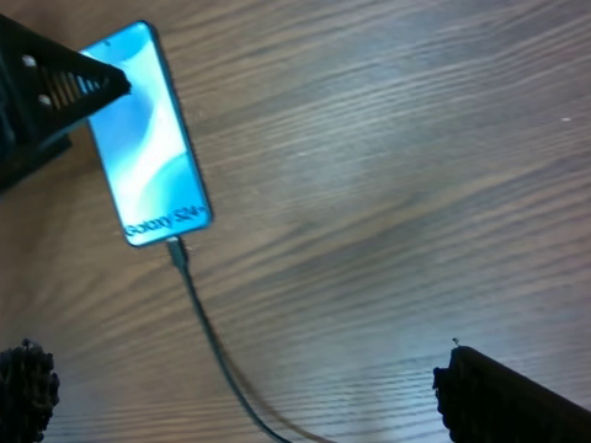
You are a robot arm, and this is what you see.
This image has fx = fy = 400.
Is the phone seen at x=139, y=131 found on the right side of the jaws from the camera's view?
No.
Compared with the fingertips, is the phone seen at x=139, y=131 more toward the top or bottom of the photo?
Top.
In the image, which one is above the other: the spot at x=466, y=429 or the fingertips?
The fingertips.
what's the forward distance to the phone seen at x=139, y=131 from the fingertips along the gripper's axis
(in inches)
9.0
